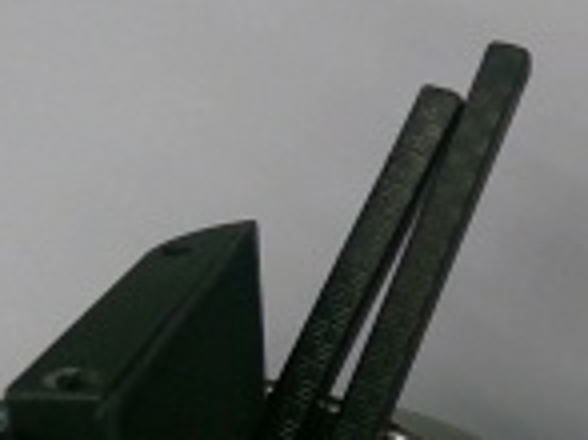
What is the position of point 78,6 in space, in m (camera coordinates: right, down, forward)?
(-0.050, -0.051, 0.221)

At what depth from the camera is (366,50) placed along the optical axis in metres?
0.196

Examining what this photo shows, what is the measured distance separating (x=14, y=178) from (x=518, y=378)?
118mm

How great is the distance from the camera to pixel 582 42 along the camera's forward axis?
0.600ft

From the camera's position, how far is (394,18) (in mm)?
198

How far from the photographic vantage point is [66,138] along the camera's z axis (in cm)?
20.6

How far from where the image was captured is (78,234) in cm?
19.5

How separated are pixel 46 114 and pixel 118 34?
0.025m

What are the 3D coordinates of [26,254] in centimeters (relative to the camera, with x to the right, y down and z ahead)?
(-5.4, 0.7, 19.6)

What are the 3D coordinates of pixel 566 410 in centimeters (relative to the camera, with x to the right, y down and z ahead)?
(5.0, 3.5, 15.4)

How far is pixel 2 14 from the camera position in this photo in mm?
226

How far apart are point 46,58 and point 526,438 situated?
0.140 m

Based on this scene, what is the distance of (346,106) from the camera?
191 millimetres

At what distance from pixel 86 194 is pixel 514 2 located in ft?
0.337

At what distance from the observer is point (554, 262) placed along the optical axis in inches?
6.51

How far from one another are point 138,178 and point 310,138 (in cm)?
3.8

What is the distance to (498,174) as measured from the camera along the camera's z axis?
175 mm

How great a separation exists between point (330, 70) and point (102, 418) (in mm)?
141
